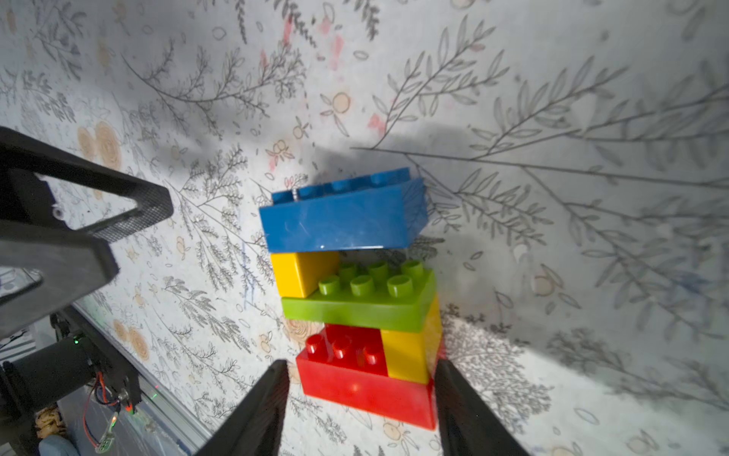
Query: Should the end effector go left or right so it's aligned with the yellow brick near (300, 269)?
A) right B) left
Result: B
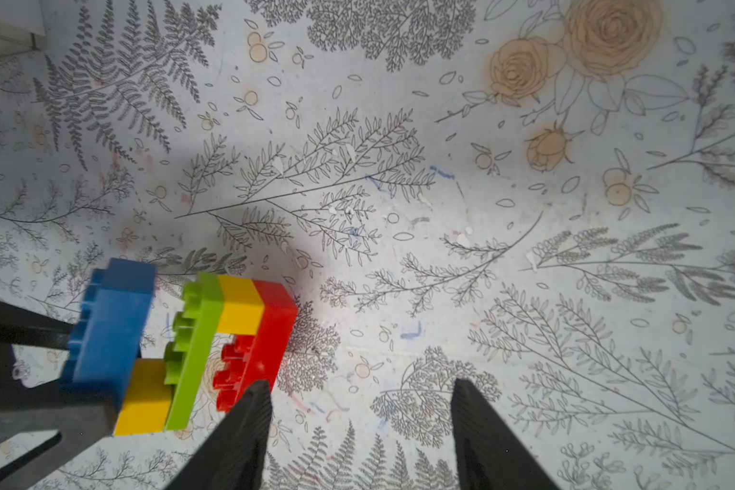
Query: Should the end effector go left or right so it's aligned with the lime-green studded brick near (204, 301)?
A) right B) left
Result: B
